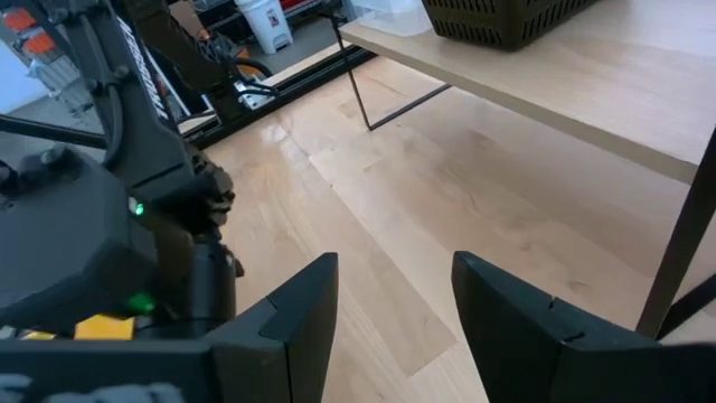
Q1. Identify the one closer to the camera: point (464, 116) or point (187, 132).
A1. Should be point (464, 116).

Q2. Measure point (510, 189) to point (519, 37), straight line.
A2. Roughly 15.5 cm.

Q3. closest to cam between point (519, 37) and point (510, 189)?
A3. Looks like point (519, 37).

Q4. How far back from the lens is point (529, 263)?
A4. Looks like 29.7 cm.

Q5. Say the depth of point (160, 336).
A5. 19.0 cm.

Q6. How far does point (160, 336) sit from point (187, 132)?
A6. Estimated: 57.8 cm.

Q7. How far away from the viewer does point (670, 264) sit?
A7. Looks like 18.4 cm.

